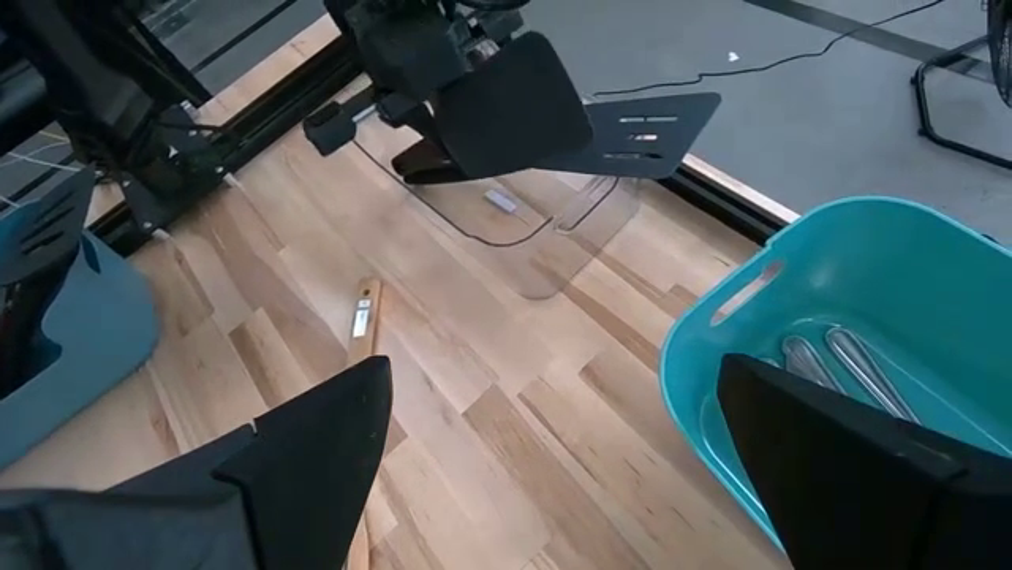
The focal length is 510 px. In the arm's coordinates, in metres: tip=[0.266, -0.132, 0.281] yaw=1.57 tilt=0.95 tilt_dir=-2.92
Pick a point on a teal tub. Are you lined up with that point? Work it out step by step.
Teal tub: pixel (876, 268)
Going straight down, the gripper lands at: (661, 530)
Offset right in the image ≈ 0.161 m
Offset up in the image ≈ 0.141 m
Image right, in the arm's axes = (cos(yaw), sin(yaw)) = (cos(1.57), sin(1.57)) = (0.001, 1.000)
Image up, in the arm's axes = (-sin(yaw), cos(yaw)) = (-1.000, 0.001)
Move = offset right × image right + offset up × image up = 0.161 × (0.001, 1.000) + 0.141 × (-1.000, 0.001) = (-0.141, 0.161) m
New position = tip + move = (0.266, -0.132) + (-0.141, 0.161) = (0.125, 0.029) m
Length of the move = √((-0.141)² + 0.161²) = 0.214 m
Lined up (within 0.02 m)? 0.214 ≥ 0.02, so no
